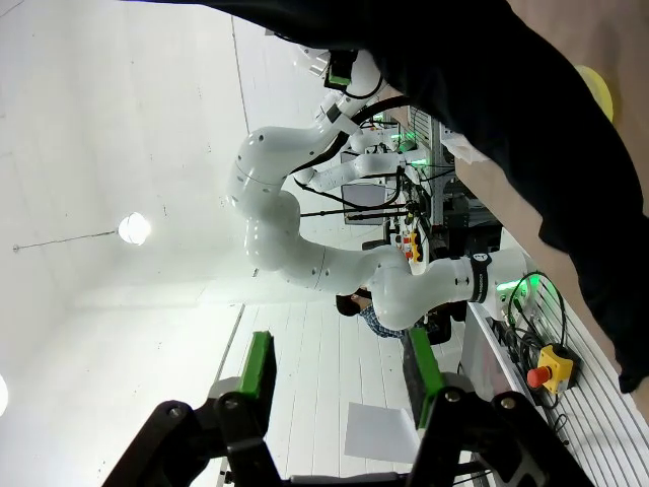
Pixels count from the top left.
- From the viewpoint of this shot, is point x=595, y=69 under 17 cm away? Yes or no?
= no
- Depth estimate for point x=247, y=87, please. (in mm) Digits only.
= 4174
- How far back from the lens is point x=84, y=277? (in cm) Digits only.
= 435.7
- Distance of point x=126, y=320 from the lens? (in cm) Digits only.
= 373.7
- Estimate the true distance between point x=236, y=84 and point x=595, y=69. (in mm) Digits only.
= 4475
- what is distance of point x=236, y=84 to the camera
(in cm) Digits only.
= 413.1
